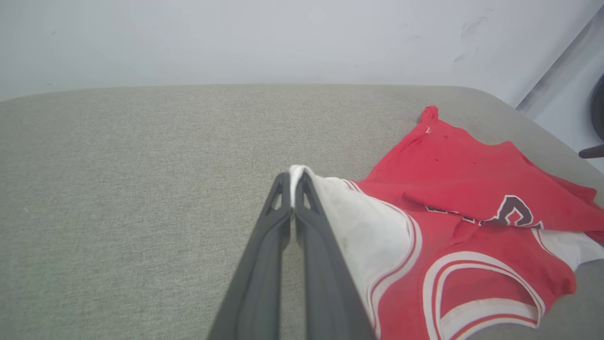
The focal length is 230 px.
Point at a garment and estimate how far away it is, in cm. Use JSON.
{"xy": [460, 227], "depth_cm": 24.6}
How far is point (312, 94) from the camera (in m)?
0.436
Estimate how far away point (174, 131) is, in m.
0.305
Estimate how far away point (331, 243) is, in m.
0.068
